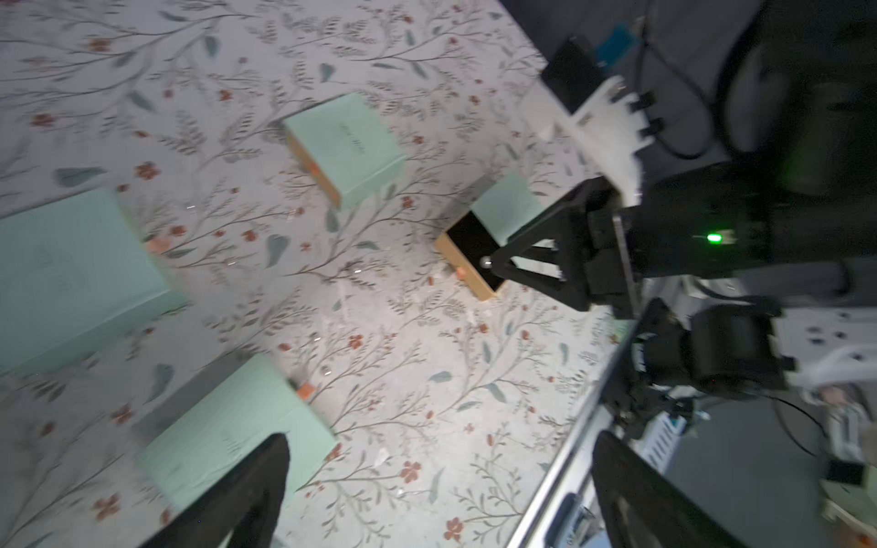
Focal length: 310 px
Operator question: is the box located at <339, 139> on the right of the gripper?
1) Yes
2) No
2
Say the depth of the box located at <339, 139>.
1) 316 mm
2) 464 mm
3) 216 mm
1
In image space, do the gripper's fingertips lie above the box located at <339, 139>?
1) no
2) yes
1
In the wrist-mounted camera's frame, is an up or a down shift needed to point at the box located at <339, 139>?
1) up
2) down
1
